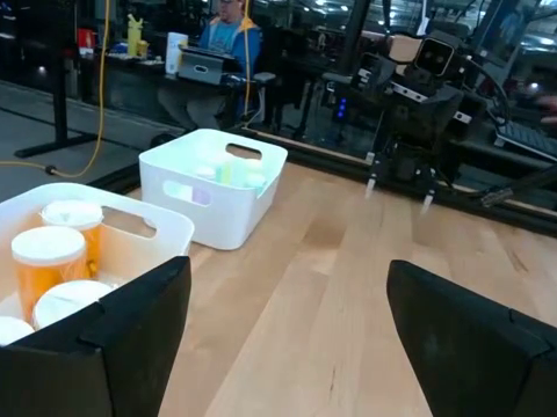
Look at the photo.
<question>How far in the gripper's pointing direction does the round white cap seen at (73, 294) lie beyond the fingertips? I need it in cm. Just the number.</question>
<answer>8.7</answer>
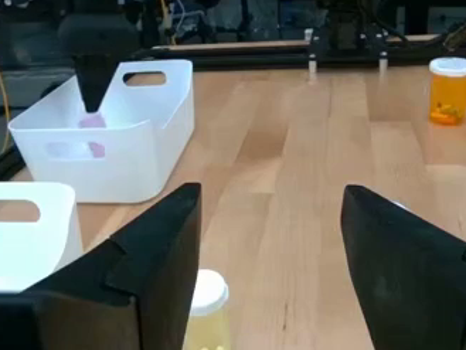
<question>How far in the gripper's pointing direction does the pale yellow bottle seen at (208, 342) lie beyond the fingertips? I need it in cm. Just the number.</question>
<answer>10.0</answer>
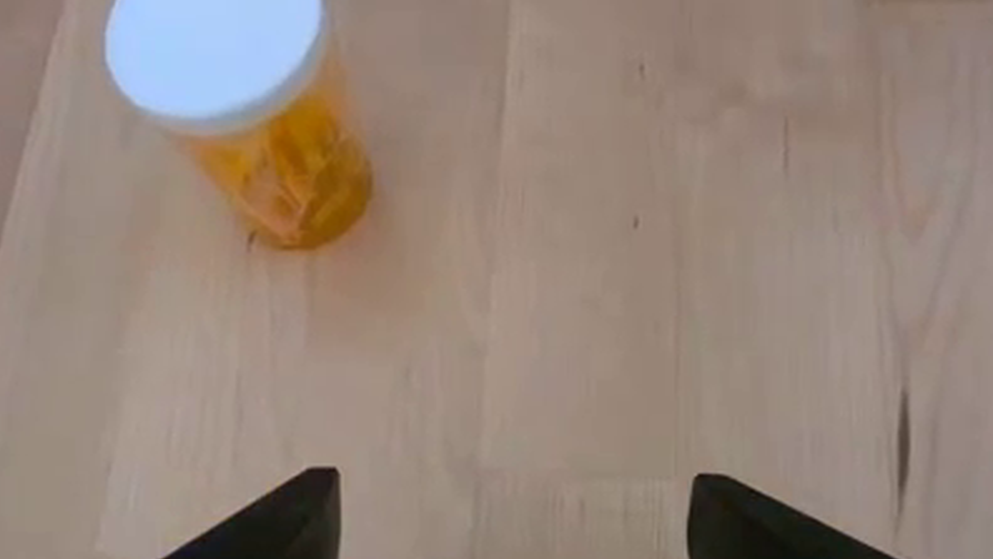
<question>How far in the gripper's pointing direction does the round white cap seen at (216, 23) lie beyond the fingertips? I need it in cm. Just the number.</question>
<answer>7.8</answer>
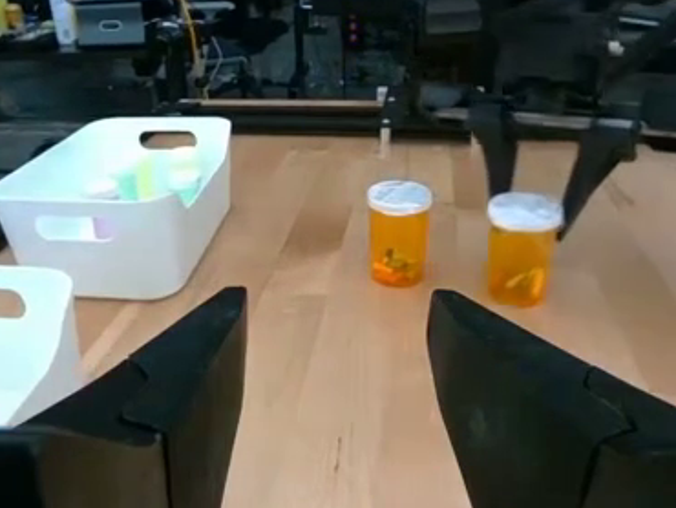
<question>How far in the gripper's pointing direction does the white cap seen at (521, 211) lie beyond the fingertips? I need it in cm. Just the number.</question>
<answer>27.2</answer>
